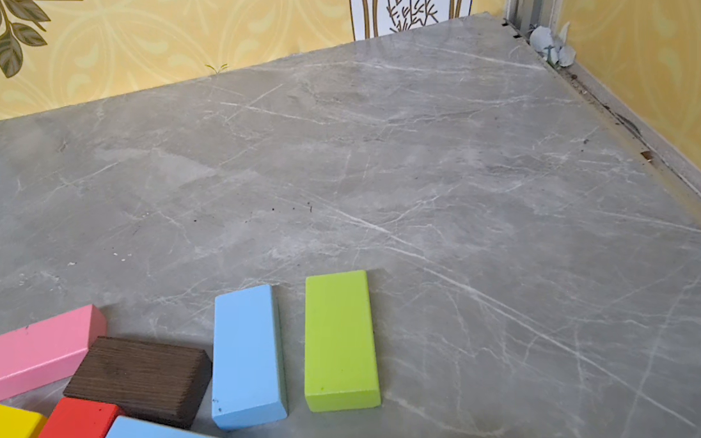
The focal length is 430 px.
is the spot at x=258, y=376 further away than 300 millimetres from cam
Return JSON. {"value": false}
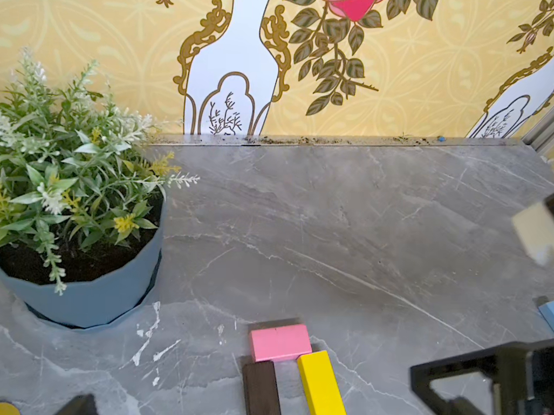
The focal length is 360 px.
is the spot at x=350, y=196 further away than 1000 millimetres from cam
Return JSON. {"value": false}
